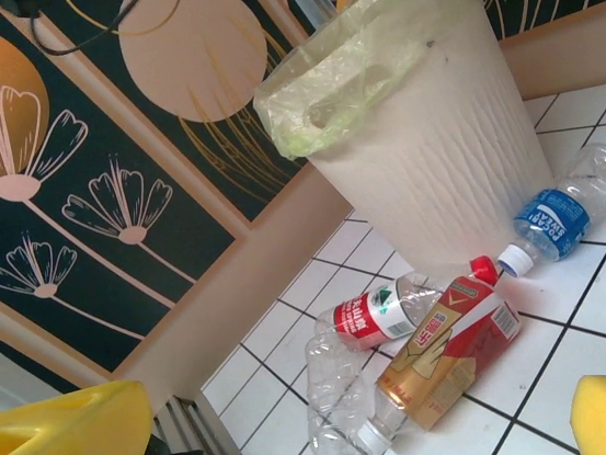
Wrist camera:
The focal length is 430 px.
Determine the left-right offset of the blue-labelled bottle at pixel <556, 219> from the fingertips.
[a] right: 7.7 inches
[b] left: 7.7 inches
a
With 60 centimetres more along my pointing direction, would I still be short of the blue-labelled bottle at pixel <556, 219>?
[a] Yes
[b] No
b
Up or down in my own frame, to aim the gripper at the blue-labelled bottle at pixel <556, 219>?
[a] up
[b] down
b
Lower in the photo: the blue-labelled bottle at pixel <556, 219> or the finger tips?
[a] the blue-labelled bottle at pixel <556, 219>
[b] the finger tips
b
